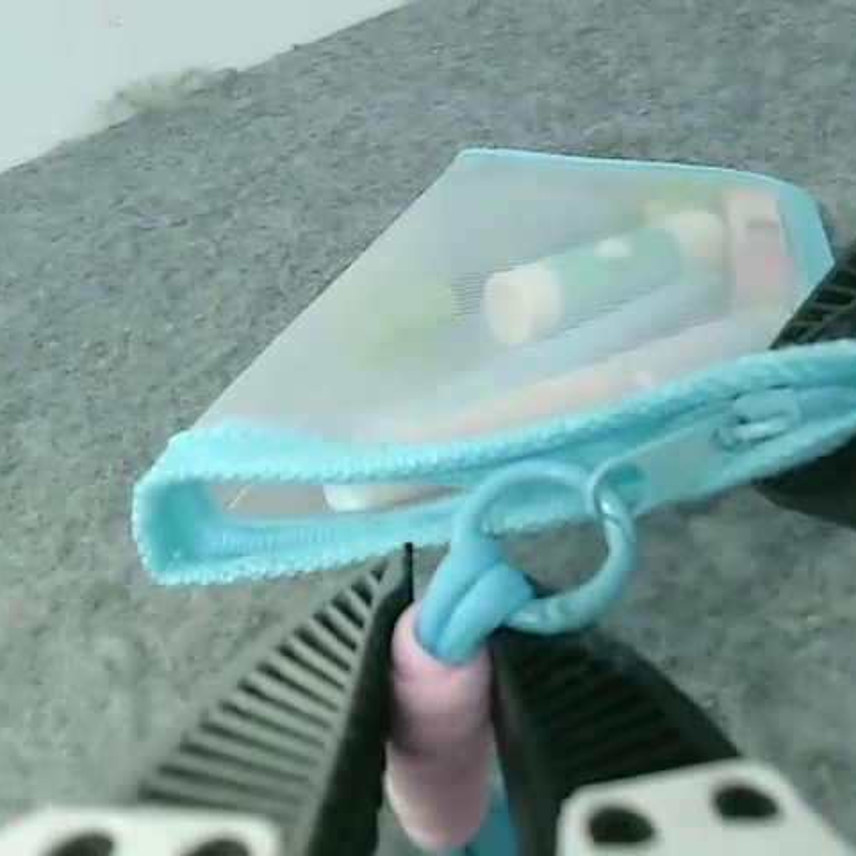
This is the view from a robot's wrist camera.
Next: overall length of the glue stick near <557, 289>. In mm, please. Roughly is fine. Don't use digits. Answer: seventy-five millimetres
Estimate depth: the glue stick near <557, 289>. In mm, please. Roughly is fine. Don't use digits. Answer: two hundred thirty-five millimetres
